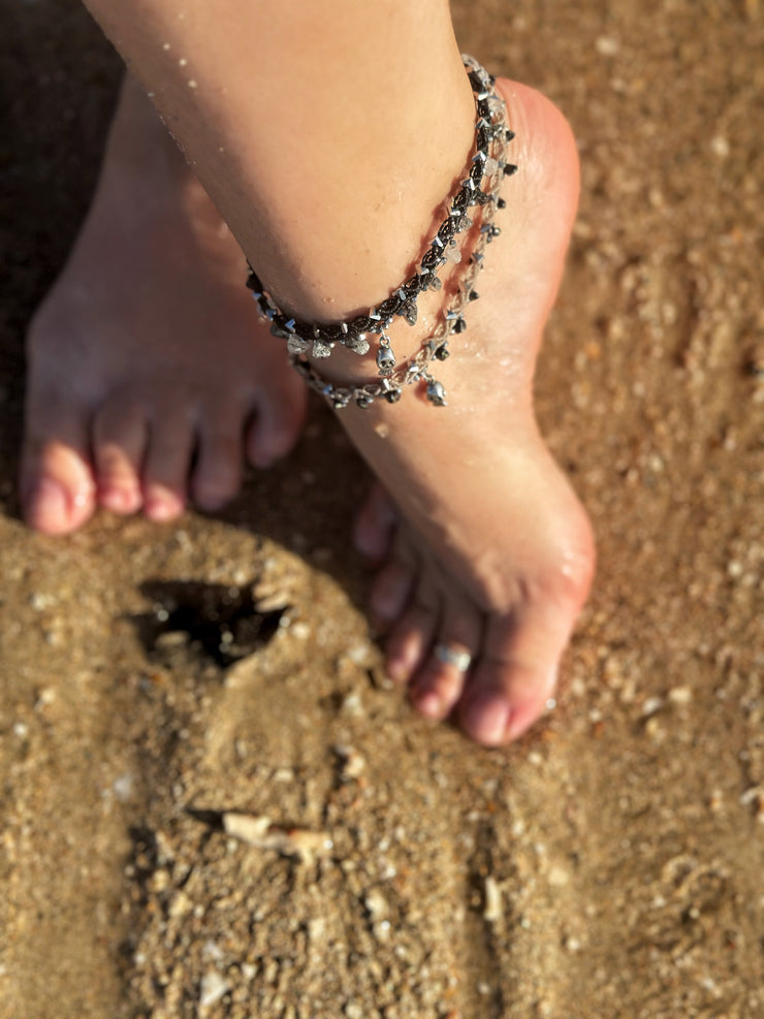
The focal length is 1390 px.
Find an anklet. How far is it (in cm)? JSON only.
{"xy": [417, 282], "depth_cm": 42.4}
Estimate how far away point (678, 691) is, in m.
0.533
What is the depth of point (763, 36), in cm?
60.5
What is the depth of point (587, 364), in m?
0.572
